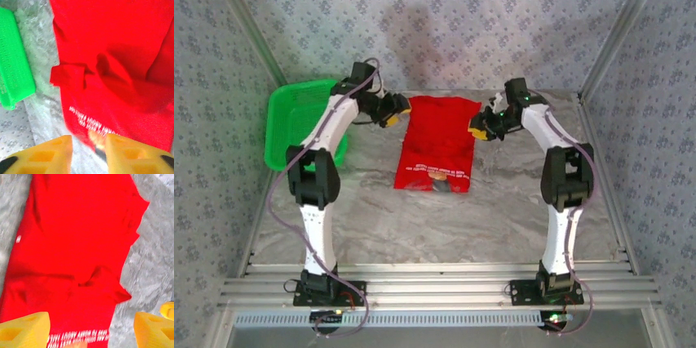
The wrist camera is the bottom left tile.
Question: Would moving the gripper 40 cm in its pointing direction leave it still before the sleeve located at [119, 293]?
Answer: No.

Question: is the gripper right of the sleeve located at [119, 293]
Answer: No.

